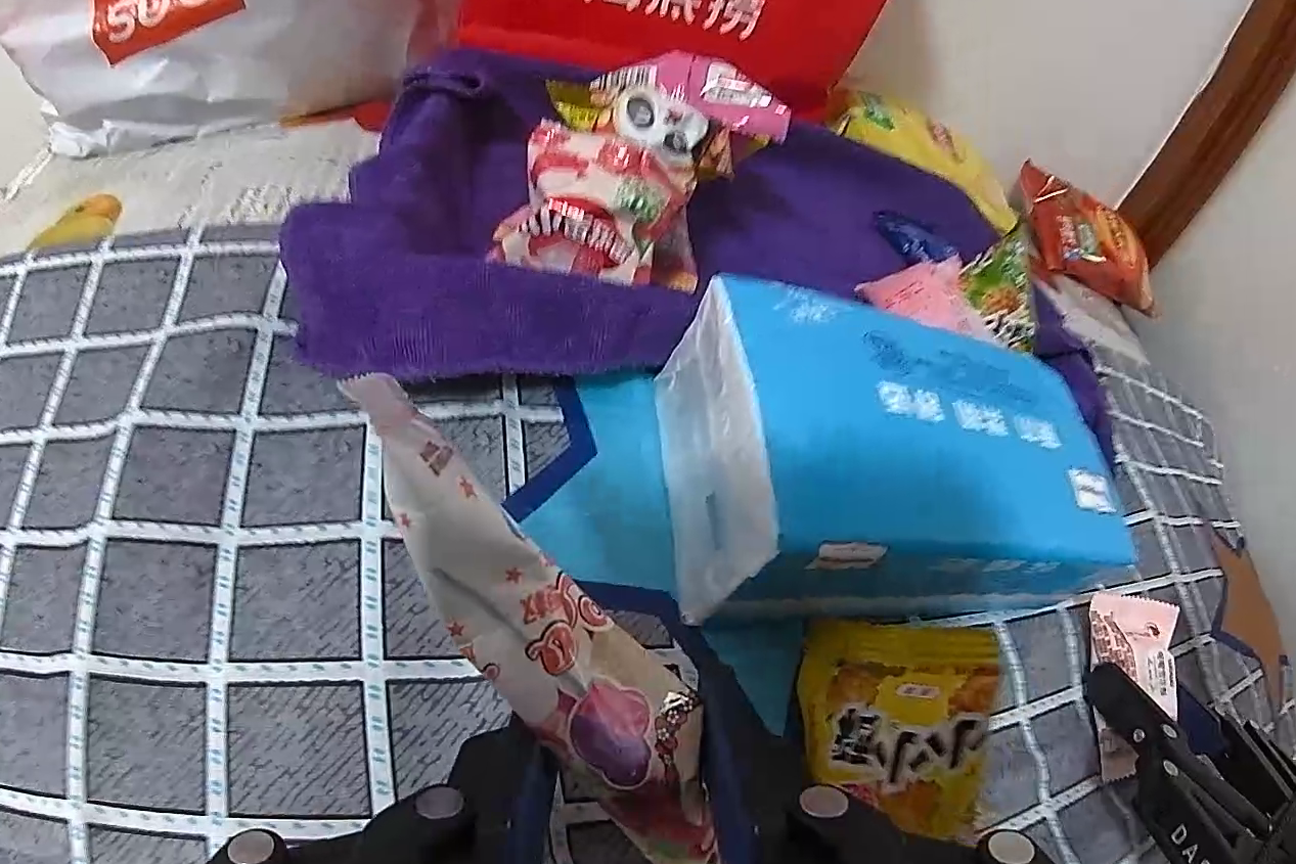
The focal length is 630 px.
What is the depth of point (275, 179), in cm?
22.3
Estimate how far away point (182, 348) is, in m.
0.166
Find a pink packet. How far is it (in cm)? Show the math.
Pixel: (607, 707)
Endpoints: (494, 686), (592, 598)
Size in pixels = √((592 - 494)² + (686 - 598)²) = 132 px
Real size ≈ 2.1 cm
Depth = focal length · real size / size in pixels = 630 · 2.1 / 132 = 10.0 cm
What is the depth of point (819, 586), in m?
0.147
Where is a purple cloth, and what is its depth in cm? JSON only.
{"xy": [396, 286], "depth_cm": 15.9}
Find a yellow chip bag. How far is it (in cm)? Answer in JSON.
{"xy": [896, 701], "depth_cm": 12.7}
